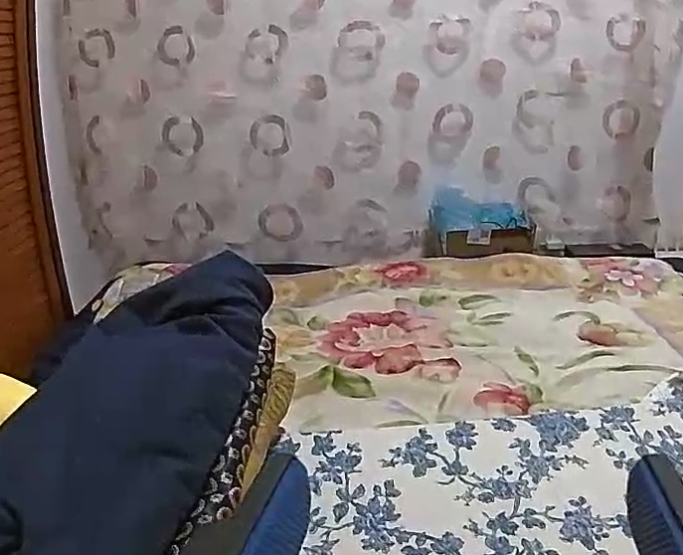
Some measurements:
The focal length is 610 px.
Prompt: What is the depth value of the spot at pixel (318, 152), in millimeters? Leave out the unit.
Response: 2108

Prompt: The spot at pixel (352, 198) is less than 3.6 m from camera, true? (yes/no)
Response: yes

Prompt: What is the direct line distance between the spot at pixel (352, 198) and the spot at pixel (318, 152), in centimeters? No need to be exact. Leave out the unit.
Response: 20

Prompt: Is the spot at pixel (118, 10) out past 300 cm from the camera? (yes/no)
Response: no

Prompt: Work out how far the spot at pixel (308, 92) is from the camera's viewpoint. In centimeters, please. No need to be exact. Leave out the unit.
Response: 204

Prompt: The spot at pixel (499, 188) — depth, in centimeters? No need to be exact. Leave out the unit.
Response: 212

